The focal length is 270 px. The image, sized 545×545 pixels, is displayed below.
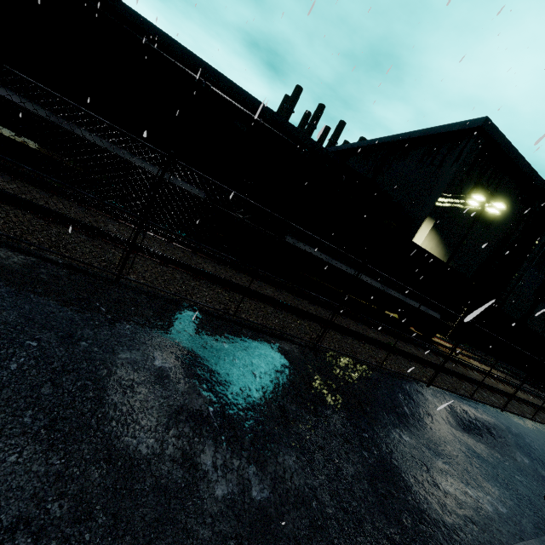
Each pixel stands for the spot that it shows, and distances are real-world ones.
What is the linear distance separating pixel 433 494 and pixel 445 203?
2280 centimetres

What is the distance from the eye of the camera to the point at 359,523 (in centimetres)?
292

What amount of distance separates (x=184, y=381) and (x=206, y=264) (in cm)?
476

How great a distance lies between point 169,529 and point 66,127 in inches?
383

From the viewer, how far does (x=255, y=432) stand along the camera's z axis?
3125 mm

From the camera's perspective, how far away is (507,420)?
868 centimetres

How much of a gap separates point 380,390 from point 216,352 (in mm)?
4268

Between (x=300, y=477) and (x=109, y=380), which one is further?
(x=300, y=477)

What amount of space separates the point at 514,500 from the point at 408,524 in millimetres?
3496

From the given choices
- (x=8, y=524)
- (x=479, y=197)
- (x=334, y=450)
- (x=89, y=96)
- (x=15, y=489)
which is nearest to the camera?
(x=8, y=524)

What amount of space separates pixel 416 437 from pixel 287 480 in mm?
3781

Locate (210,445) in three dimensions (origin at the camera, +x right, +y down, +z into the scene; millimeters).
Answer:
(-620, 1739, 2734)

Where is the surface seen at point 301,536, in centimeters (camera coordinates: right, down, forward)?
(27, 241, 250)

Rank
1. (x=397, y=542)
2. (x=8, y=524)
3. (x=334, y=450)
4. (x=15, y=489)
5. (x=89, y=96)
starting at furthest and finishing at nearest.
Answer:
(x=89, y=96) → (x=334, y=450) → (x=397, y=542) → (x=15, y=489) → (x=8, y=524)

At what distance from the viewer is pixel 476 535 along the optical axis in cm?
363

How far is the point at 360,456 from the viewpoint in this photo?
3953mm

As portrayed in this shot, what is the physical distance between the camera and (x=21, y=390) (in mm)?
2252

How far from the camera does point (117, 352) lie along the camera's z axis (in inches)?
119

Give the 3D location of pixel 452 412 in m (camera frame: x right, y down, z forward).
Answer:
(4.86, 3.78, 7.36)

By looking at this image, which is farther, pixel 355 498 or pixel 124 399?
pixel 355 498

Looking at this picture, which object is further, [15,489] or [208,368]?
[208,368]

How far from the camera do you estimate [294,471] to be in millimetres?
3016

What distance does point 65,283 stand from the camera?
3.74 meters
